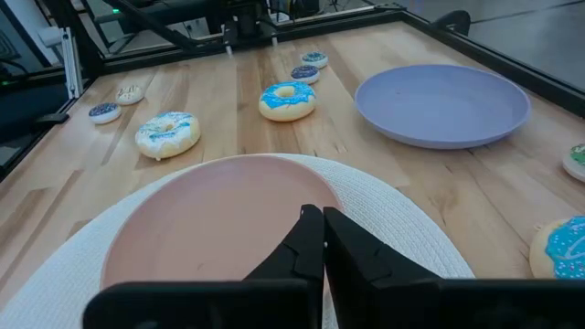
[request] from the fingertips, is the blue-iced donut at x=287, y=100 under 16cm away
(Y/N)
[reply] N
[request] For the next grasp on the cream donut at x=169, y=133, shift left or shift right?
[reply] left
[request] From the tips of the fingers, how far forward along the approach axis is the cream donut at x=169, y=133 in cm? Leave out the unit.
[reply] 27.6
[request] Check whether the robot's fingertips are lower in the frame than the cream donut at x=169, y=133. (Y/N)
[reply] Y
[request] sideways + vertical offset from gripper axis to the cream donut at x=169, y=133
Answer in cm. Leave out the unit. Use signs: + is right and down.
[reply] -17.1, 4.1
